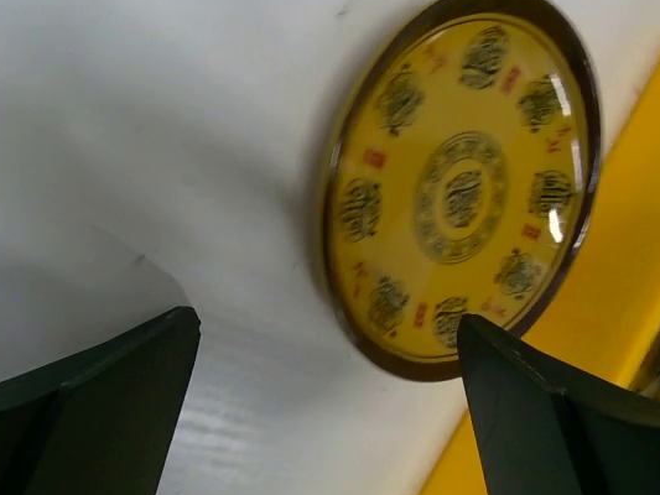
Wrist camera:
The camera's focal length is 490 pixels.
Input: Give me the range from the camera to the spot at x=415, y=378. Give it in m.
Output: 0.193
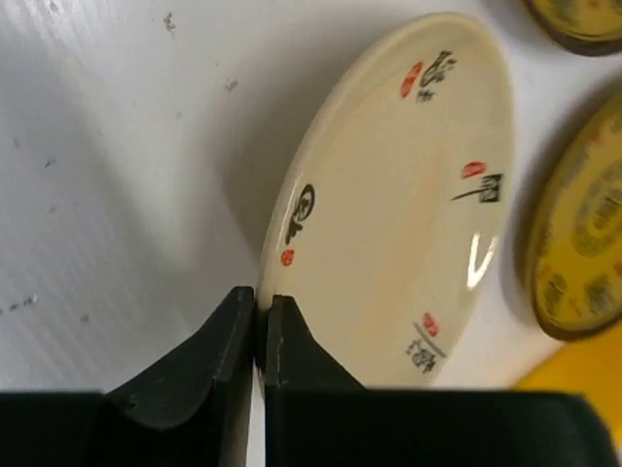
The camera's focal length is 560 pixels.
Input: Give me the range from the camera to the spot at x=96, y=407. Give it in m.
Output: 0.035
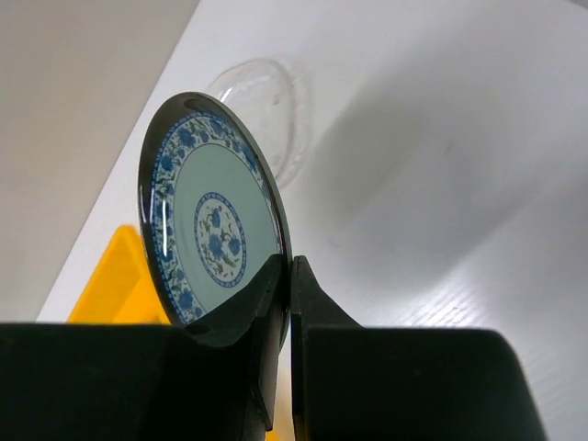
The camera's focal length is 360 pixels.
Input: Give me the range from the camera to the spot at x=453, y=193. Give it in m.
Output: 0.257
